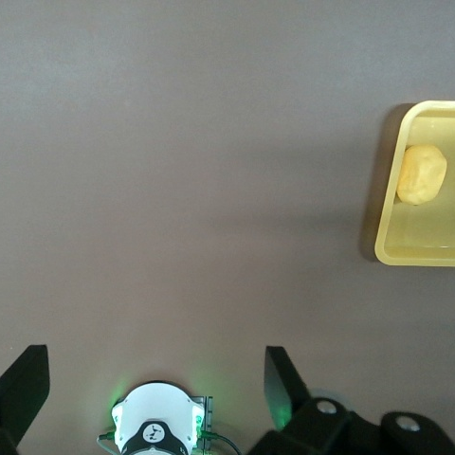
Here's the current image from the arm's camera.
Q1. From the camera, how far is the potato?
1: 13.5 centimetres 2: 26.9 centimetres 3: 53.4 centimetres
A1. 3

Q2. How long is the potato at its longest point?
1: 2.9 centimetres 2: 4.2 centimetres 3: 8.8 centimetres 4: 6.1 centimetres
A2. 3

